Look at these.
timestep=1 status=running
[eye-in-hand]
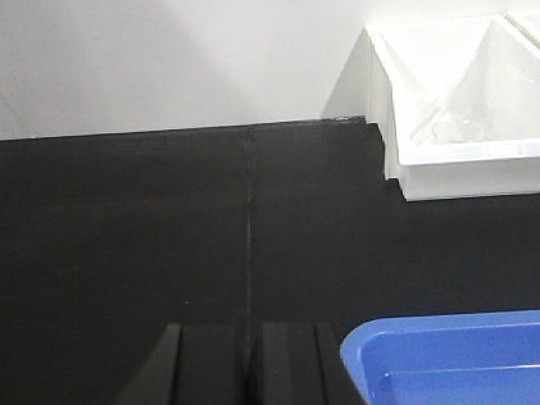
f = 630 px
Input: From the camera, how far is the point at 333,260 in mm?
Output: Close to 540 millimetres.
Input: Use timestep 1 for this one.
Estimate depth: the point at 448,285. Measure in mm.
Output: Maybe 504 millimetres.
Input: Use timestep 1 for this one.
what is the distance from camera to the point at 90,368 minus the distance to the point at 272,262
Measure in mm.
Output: That's about -95 millimetres.
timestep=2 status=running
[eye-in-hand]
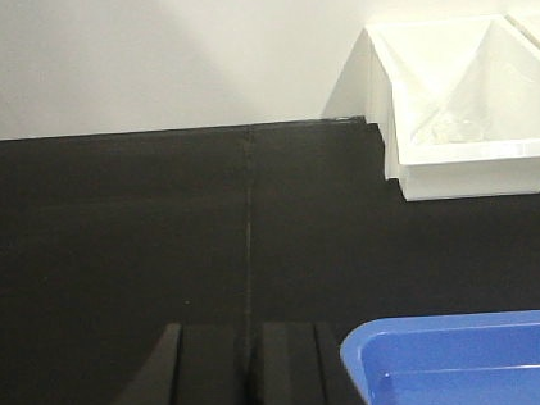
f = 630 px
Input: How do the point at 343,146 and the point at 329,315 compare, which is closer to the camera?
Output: It looks like the point at 329,315 is nearer.
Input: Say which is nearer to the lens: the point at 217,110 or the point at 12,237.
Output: The point at 12,237, I think.
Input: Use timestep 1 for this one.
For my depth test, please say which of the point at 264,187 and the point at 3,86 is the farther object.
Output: Probably the point at 3,86.
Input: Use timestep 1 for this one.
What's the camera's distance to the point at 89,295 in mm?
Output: Maybe 520 millimetres.
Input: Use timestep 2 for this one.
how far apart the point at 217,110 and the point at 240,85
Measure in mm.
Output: Looks like 45 millimetres.
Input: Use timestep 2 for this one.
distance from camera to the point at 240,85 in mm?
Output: It's about 767 millimetres away.
